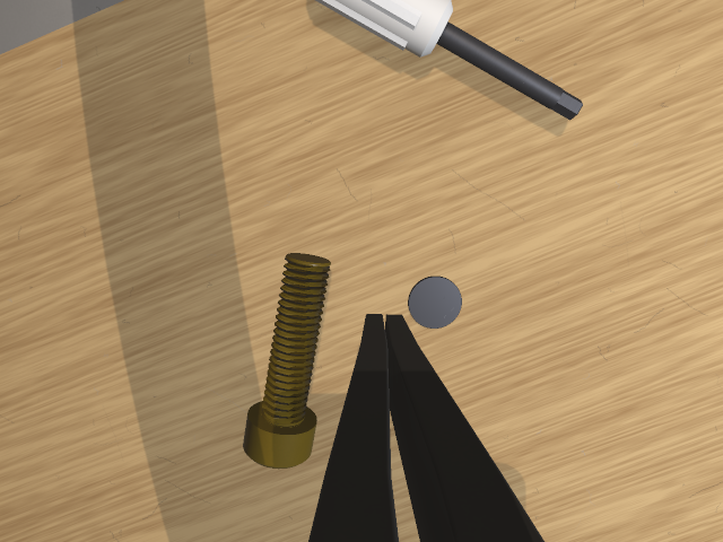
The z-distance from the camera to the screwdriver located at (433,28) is 176 mm.
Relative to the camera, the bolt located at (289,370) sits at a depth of 201 mm.
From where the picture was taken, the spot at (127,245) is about 212 mm away.
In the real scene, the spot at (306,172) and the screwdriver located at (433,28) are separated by 75 mm, point to point.
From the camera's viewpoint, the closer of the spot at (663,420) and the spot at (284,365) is the spot at (284,365).
